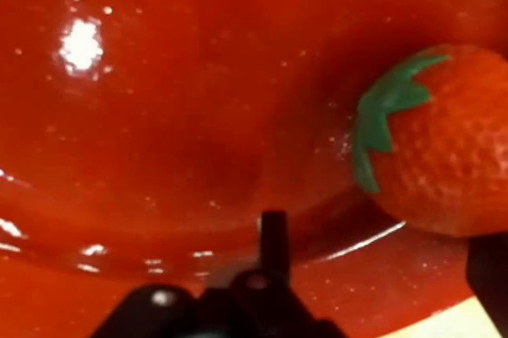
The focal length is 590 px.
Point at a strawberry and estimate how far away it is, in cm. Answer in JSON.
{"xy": [460, 145], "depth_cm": 12.5}
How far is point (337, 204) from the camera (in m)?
0.178
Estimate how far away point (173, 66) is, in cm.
14.6
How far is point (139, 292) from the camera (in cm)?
11.4
